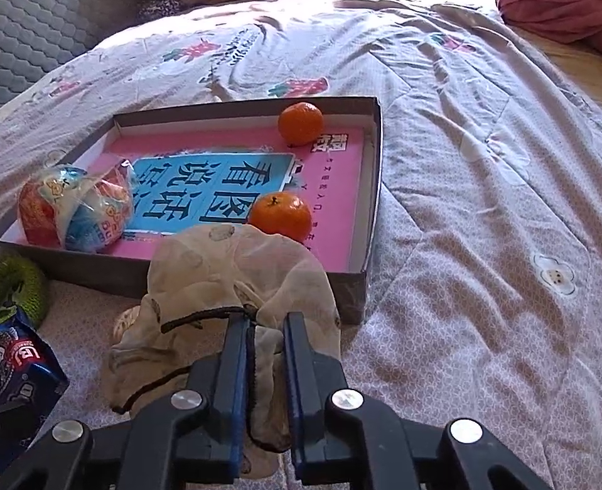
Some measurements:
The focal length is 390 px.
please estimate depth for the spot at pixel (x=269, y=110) Maybe 36.6 cm.
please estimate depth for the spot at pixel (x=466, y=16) Maybe 57.3 cm.
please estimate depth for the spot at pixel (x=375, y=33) Maybe 55.8 cm.
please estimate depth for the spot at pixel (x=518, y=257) Maybe 20.7 cm.
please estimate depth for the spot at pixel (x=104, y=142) Maybe 38.9 cm.
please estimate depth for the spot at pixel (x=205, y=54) Maybe 58.6 cm.
